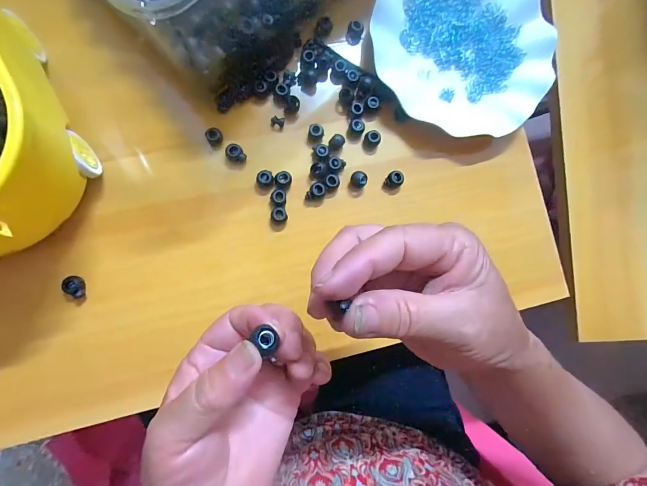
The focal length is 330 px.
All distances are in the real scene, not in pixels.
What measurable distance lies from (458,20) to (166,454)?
428 mm

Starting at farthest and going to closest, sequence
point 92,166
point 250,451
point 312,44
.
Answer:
point 312,44
point 92,166
point 250,451

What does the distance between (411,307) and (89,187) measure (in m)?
0.29

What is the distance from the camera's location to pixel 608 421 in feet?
0.82

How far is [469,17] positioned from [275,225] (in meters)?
0.29

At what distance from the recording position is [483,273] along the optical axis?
0.534 ft

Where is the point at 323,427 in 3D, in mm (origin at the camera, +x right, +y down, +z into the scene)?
(0, 187, 336)

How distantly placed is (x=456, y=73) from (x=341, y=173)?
0.16 m

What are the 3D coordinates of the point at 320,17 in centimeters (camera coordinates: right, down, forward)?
(-0.2, -21.9, 32.1)

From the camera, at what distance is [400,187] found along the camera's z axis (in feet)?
1.07

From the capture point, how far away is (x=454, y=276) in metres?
0.16

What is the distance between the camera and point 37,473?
70.2 centimetres

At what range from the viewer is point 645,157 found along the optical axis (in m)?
0.37

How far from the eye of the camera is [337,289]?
0.437ft

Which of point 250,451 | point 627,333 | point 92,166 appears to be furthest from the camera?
point 627,333

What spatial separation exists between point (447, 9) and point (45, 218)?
1.342 feet

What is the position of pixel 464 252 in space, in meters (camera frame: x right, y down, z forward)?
(0.069, 0.005, 0.163)

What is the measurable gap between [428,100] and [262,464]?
335 mm

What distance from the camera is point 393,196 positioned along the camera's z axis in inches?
12.87

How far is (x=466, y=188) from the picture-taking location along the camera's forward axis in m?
0.34

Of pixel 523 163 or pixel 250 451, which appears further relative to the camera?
pixel 523 163

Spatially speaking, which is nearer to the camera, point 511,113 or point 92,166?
point 92,166

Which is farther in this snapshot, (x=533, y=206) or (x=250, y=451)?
(x=533, y=206)
